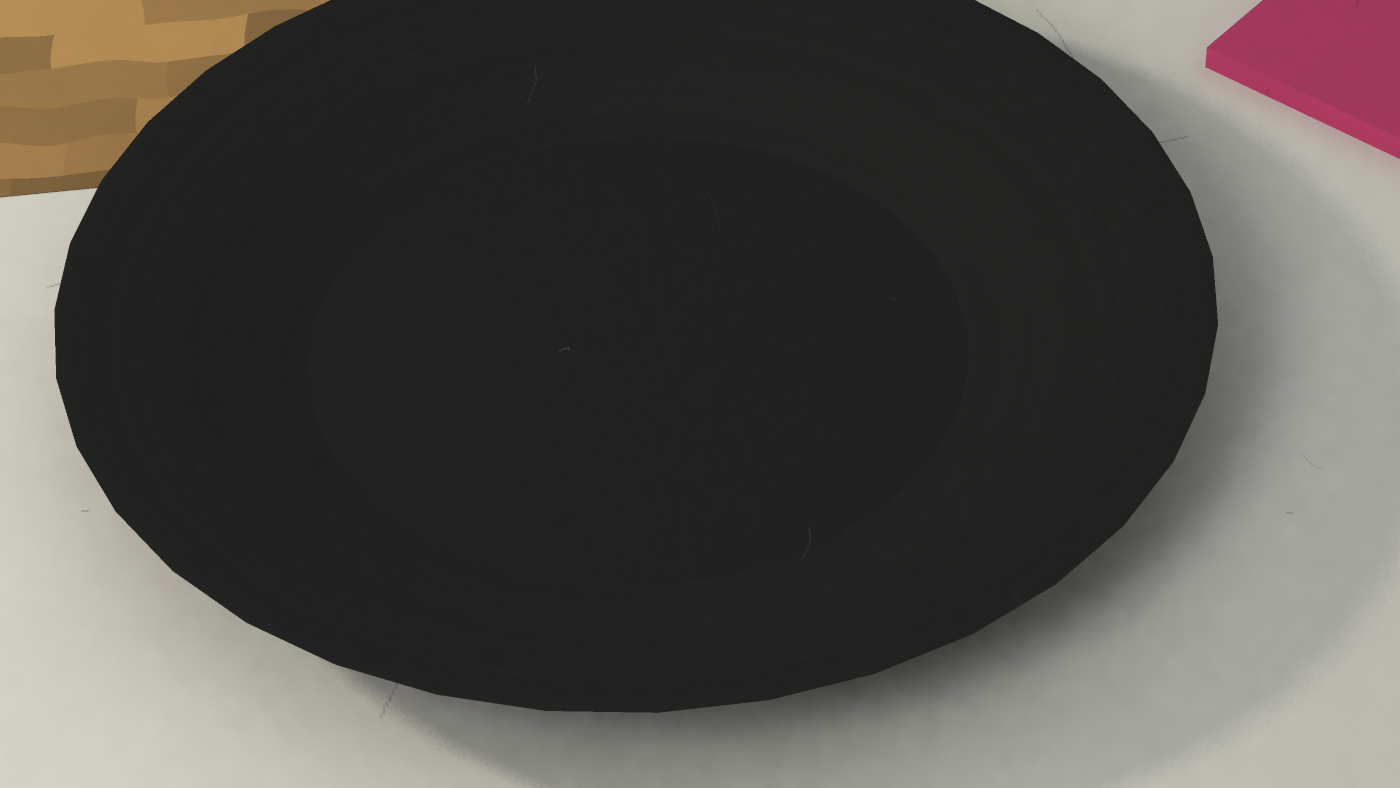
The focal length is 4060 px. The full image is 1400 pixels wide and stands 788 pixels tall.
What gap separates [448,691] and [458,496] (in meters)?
0.082

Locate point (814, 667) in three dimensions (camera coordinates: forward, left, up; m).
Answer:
(0.858, -0.024, -0.058)

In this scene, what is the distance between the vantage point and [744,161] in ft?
3.307

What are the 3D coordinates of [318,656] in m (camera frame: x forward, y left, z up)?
(0.860, 0.081, -0.056)

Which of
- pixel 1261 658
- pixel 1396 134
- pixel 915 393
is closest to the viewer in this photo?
pixel 1261 658

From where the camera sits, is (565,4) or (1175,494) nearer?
(1175,494)

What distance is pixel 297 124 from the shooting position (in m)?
1.004

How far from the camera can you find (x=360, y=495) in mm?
924

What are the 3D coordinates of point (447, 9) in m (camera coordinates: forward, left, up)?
(1.029, 0.064, 0.097)

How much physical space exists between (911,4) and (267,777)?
278 millimetres

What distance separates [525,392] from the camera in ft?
3.112

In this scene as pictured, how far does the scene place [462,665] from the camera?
863 mm

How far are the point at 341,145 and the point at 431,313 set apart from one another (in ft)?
0.198

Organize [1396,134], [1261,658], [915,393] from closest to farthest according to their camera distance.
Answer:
[1261,658] < [915,393] < [1396,134]

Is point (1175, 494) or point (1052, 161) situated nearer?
point (1175, 494)

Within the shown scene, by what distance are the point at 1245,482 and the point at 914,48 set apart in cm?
15.6

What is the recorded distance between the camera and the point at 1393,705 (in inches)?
34.54

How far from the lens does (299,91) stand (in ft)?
3.311

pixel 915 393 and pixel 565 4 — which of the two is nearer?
pixel 915 393

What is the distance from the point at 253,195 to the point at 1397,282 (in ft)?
0.911

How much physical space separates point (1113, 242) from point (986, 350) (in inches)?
1.62

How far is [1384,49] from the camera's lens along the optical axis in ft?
3.386

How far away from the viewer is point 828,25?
102.6cm
